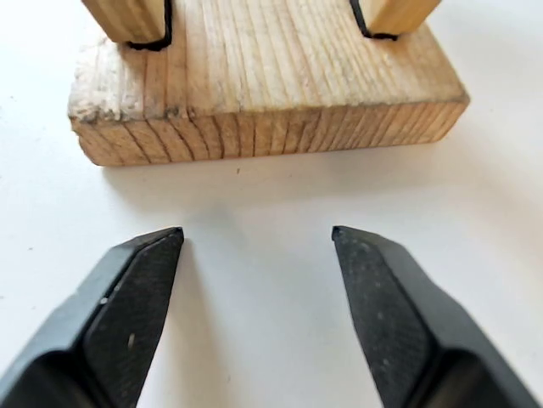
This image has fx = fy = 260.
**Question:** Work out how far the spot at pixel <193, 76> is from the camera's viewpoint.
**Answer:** 97 millimetres

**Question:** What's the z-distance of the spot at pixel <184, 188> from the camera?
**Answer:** 110 millimetres

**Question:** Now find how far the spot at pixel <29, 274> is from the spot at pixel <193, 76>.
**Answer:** 94 millimetres

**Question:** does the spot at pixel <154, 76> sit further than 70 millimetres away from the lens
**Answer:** yes

